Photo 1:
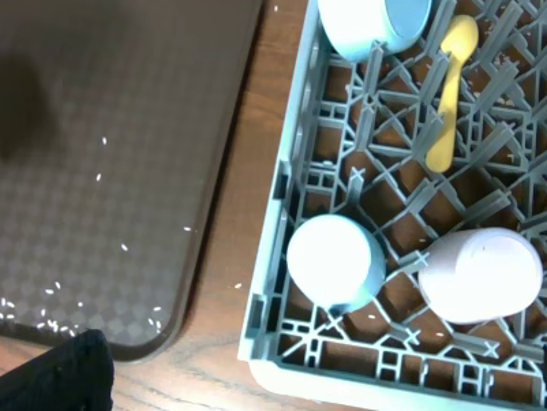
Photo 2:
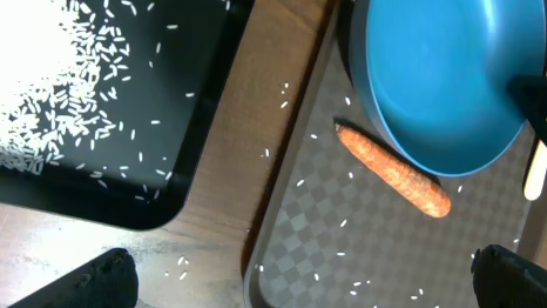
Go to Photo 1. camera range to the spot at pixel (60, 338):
16.1 inches
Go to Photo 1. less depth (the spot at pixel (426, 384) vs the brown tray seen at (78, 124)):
the spot at pixel (426, 384)
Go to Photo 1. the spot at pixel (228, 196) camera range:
16.6 inches
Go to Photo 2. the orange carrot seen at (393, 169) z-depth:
12.6 inches
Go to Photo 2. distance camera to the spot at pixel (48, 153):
10.0 inches
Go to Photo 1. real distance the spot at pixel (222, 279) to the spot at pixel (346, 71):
9.1 inches
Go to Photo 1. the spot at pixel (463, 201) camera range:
15.3 inches
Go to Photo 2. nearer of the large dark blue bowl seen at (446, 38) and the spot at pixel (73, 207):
the spot at pixel (73, 207)
